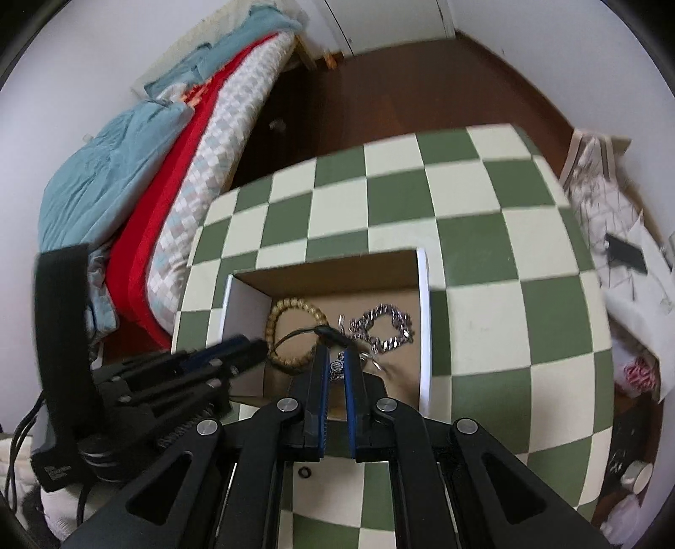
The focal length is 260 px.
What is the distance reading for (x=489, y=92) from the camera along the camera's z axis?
0.83 m

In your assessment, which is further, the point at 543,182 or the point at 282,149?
the point at 282,149

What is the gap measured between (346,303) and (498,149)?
0.28 m

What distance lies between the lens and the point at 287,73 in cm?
157.3

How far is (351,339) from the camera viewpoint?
0.24m

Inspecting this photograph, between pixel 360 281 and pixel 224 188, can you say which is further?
pixel 224 188

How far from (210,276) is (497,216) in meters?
0.38

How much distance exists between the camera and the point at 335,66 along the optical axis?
1411 mm

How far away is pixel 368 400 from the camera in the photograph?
0.08 m

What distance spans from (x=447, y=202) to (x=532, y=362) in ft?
0.60

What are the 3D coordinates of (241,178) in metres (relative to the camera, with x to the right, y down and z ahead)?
(-0.489, -0.566, 1.208)

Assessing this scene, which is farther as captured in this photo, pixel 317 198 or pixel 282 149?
pixel 282 149

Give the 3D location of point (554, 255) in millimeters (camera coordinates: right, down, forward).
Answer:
(217, -31, 189)

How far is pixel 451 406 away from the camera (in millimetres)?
189

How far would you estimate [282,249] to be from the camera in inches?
12.53

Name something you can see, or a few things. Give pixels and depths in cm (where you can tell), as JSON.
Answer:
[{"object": "bed", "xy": [126, 169], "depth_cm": 50.4}, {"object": "chain", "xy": [337, 365]}]

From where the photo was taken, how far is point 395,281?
228mm

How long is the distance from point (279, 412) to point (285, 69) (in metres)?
2.36
